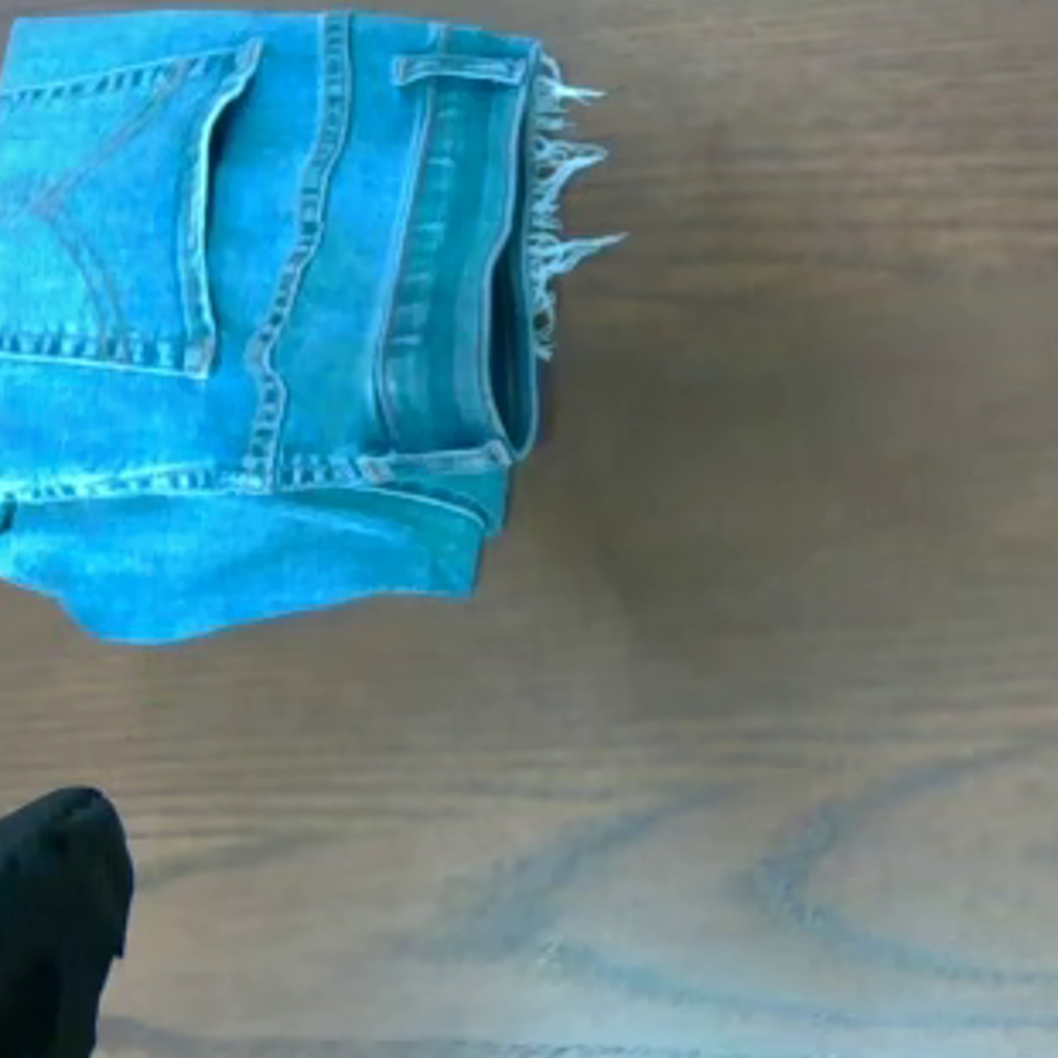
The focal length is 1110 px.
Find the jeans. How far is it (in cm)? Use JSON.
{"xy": [247, 332], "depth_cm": 39.3}
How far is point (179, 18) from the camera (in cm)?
44.6
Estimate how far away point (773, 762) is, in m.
0.39
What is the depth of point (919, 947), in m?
0.36
